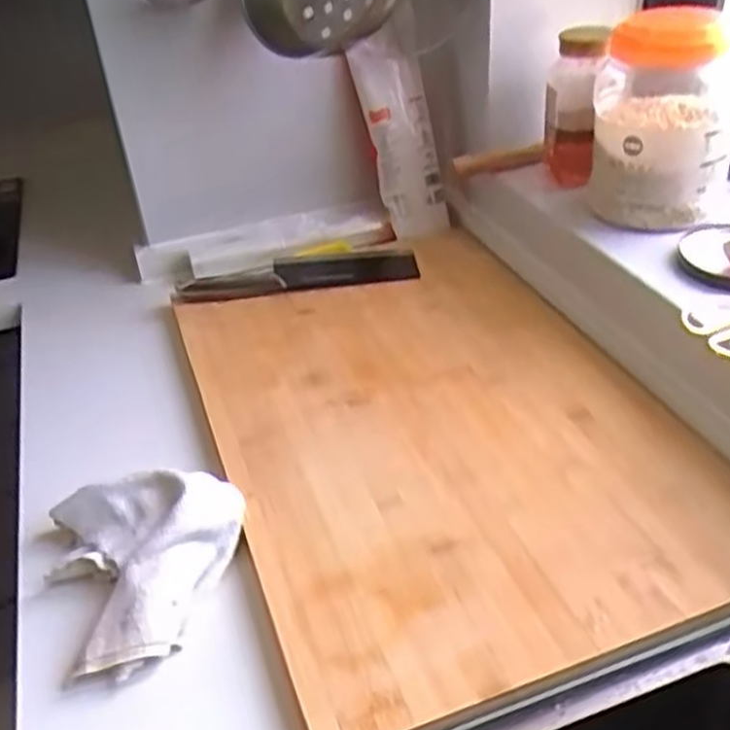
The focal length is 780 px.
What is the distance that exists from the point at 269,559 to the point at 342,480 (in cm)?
10.0

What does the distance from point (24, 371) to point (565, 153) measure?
2.574 ft

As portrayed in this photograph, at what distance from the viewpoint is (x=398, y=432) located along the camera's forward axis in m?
0.719

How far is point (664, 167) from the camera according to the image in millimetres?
766

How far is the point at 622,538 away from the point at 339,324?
0.405 metres

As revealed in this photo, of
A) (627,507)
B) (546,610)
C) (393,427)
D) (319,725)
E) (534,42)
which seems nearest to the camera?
(319,725)

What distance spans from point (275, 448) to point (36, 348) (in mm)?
521

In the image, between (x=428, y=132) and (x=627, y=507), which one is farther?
(x=428, y=132)

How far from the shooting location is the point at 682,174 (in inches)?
30.03

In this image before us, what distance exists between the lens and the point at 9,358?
1.089 metres

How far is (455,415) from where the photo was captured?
730 mm

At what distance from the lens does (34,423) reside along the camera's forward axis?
3.789ft

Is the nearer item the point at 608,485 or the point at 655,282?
the point at 608,485

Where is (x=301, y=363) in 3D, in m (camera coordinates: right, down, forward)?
(-0.069, -0.002, 0.849)

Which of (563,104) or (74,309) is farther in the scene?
(74,309)

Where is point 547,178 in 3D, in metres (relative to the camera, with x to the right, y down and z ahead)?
(0.221, -0.225, 0.937)

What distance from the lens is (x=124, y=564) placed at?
60.2 cm

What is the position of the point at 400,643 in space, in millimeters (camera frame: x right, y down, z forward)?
(25, 193, 536)

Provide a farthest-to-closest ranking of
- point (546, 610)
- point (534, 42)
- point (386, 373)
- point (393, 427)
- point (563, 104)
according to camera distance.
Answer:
point (534, 42) > point (563, 104) > point (386, 373) > point (393, 427) > point (546, 610)

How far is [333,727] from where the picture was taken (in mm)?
494

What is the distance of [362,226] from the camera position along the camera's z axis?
1043 mm

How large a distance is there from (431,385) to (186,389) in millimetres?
425

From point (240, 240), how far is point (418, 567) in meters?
0.591
